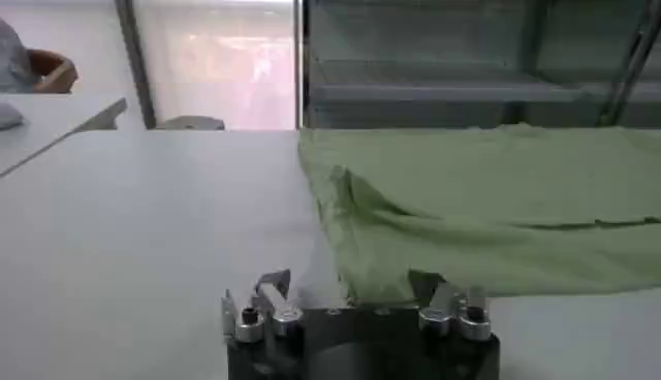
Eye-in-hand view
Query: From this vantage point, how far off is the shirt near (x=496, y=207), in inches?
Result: 13.4 inches
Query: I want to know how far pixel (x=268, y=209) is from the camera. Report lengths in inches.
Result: 12.7 inches
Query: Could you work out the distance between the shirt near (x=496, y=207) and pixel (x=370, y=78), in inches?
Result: 34.1 inches
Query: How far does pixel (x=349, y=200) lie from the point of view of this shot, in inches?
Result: 12.7 inches
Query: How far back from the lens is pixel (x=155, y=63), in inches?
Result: 58.2 inches
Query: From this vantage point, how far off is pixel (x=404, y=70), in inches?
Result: 48.6 inches
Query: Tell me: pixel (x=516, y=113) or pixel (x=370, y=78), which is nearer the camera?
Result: pixel (x=370, y=78)
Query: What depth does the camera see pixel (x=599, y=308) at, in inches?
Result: 9.1 inches
